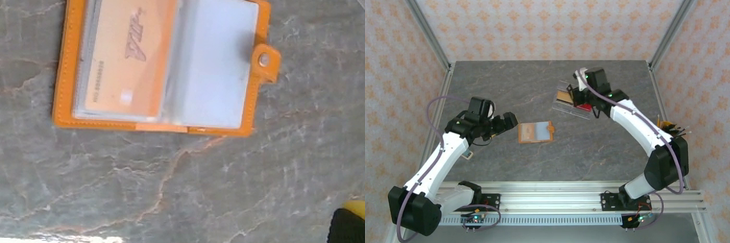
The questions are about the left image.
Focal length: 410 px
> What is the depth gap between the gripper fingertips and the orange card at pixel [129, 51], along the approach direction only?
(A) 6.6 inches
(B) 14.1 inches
(A)
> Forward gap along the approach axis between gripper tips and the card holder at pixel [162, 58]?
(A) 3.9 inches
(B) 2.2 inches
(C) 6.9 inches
(C)
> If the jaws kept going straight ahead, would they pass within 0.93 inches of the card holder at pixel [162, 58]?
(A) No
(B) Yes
(A)
